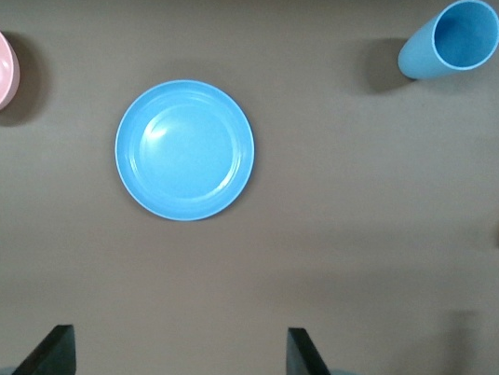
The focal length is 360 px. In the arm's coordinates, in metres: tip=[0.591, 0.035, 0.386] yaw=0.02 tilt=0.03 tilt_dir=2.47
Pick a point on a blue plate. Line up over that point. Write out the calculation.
Blue plate: at (185, 150)
Going straight down, the gripper lands at: (204, 219)
Error right in the picture: about -0.026 m
Error up in the picture: about 0.104 m
Picture right, in the arm's axes = (cos(yaw), sin(yaw)) = (cos(0.02), sin(0.02)) = (1.000, 0.020)
Picture up, in the arm's axes = (-sin(yaw), cos(yaw)) = (-0.020, 1.000)
Move = error right * picture right + error up * picture up = -0.026 * (1.000, 0.020) + 0.104 * (-0.020, 1.000) = (-0.028, 0.103) m
New position = tip + move = (0.591, 0.035) + (-0.028, 0.103) = (0.563, 0.138) m
Length of the move = sqrt((-0.028)^2 + 0.103^2) = 0.107 m
Lined up before moving (within 0.02 m)? 0.107 >= 0.02, so no
